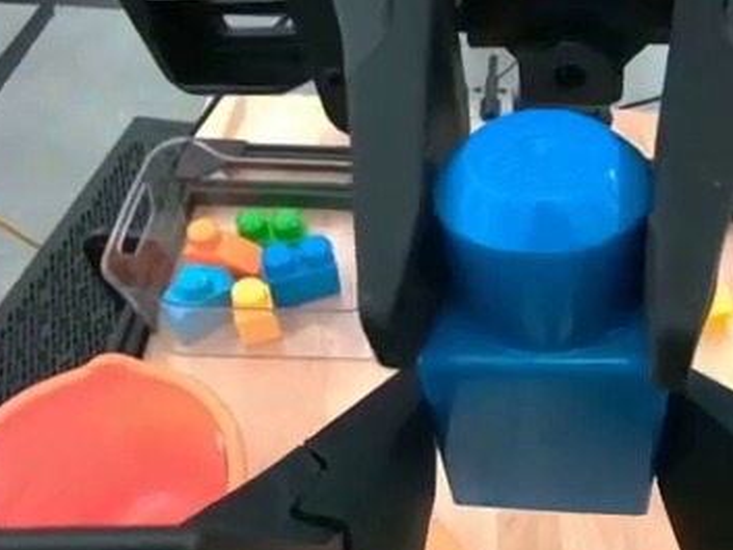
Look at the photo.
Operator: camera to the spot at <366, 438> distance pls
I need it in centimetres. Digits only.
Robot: 7.7
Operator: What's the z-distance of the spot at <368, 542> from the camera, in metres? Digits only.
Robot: 0.066
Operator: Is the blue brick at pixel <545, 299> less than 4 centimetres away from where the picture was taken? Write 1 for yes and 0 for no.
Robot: 0
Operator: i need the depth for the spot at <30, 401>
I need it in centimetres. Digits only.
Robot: 43.2
